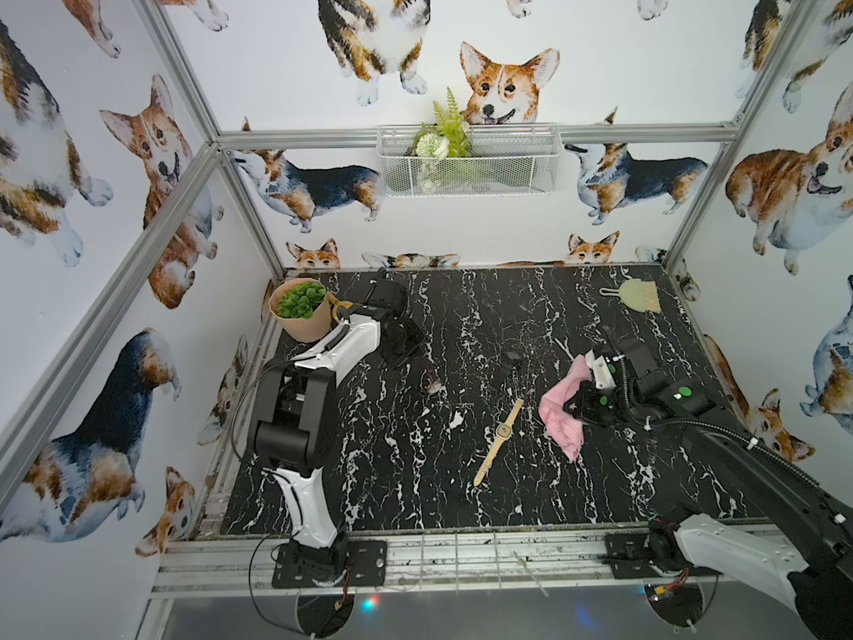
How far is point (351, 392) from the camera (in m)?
0.98
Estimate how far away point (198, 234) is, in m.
0.88
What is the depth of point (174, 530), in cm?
80.1
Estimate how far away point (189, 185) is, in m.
0.82
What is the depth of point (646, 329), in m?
1.10
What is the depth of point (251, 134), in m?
0.93
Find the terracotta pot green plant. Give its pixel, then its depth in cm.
(301, 305), 96.8 cm
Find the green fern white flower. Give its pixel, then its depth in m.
(448, 138), 0.834 m
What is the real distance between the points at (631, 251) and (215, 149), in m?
1.13
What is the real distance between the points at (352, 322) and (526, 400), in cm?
49.1
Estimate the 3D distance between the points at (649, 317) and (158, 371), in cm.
113.8
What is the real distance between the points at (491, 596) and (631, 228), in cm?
97.7
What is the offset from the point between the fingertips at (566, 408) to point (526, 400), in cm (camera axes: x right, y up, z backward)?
-5.2, -2.3, -16.3
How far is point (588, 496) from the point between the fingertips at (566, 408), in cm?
19.5
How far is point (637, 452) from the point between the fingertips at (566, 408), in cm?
22.3
